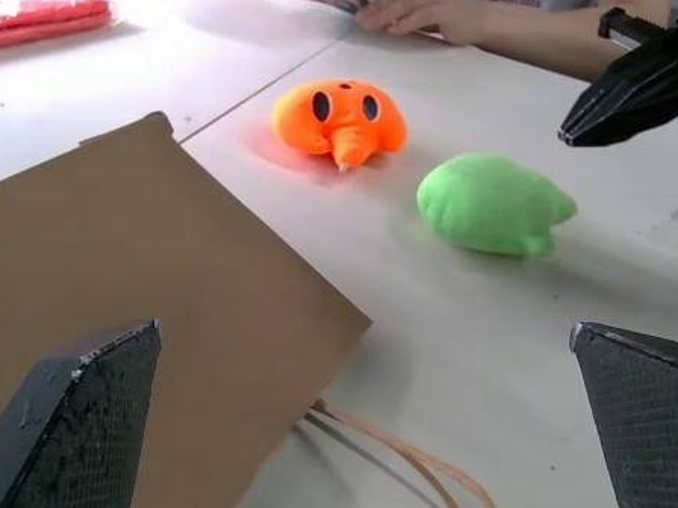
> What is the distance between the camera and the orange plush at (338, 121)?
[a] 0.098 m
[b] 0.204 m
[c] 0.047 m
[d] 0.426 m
d
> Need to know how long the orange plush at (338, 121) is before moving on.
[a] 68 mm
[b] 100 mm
b
